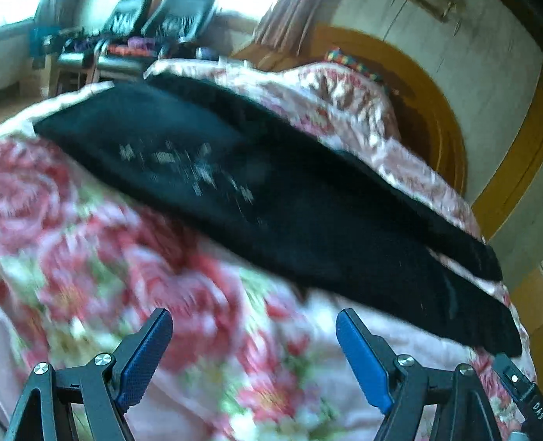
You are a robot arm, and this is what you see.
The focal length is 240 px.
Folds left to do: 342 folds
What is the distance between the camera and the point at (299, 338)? Approx. 14.5 centimeters.
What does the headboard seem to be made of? Wood
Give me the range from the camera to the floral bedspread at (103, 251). Approx. 12.7 centimeters.
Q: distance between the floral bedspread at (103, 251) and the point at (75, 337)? Approx. 6.0 centimeters.
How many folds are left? 342 folds
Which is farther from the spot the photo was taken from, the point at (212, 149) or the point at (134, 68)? The point at (134, 68).
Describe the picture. A long dark cloth lies across a bed with a pink, white and green flowered cover, with a curved headboard behind it and black gripper fingers in the foreground.
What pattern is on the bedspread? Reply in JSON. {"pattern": "floral"}
